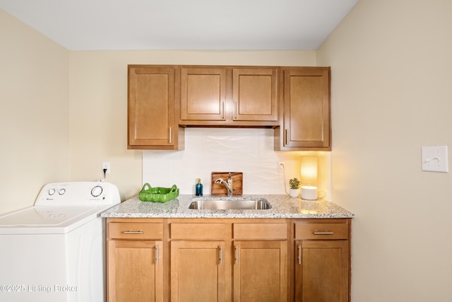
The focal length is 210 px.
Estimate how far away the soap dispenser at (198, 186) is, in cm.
219.1
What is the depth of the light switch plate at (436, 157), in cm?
92.6
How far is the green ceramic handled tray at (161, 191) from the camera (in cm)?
199.5
